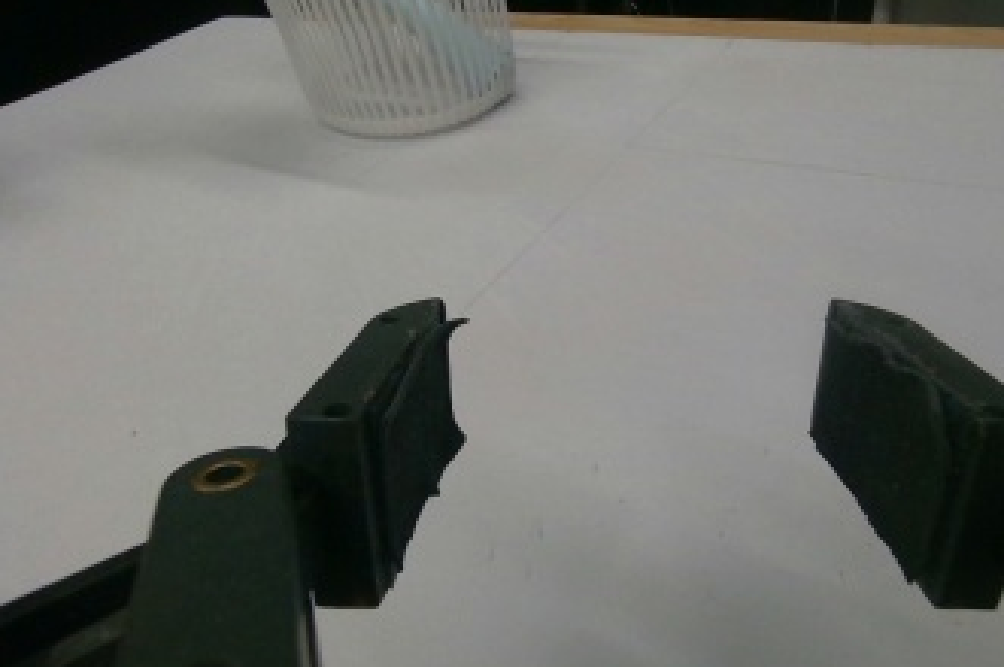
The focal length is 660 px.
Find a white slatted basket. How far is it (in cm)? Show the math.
Position in the image: (395, 31)
Opposite edges: (289, 51), (511, 51)
Span in pixels = 511 - 289 = 222 px
Physical span ~ 11.5 cm
Depth = focal length * physical span / span in pixels = 660 * 11.5 / 222 = 34.2 cm
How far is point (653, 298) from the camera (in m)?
0.228
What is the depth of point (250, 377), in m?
0.224
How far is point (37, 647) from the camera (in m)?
0.062
